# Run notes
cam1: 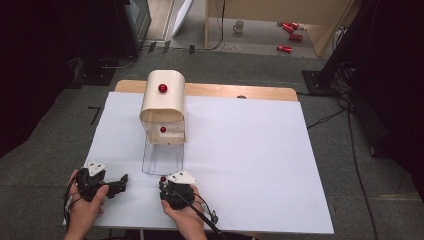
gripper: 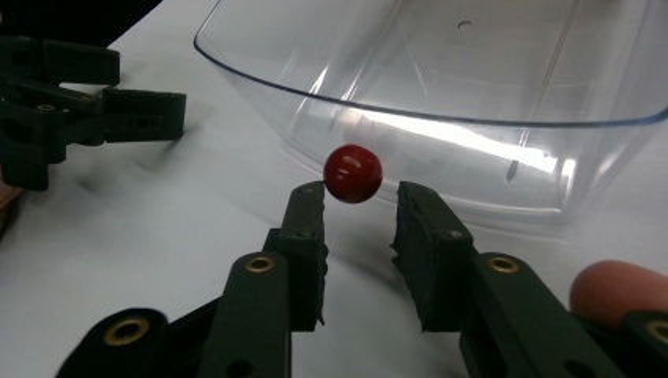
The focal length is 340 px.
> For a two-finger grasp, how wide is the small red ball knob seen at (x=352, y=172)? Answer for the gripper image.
About 15 mm
